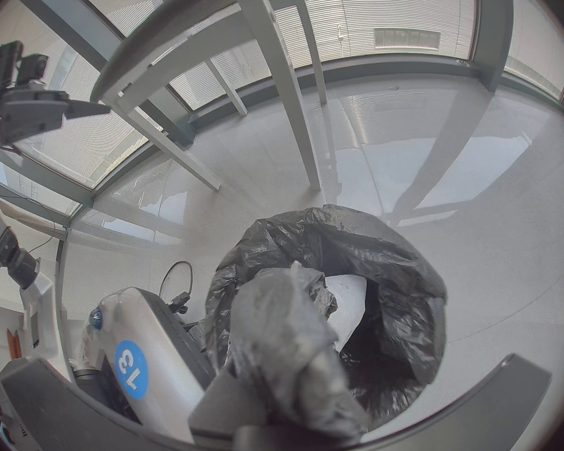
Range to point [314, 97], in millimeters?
550 millimeters.
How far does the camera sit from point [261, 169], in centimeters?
51.1 centimeters.
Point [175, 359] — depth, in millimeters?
178 millimeters.
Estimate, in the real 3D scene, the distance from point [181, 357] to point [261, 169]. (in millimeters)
499 millimeters.
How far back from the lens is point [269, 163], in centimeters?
50.8 centimeters.
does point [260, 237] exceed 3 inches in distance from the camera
Yes.
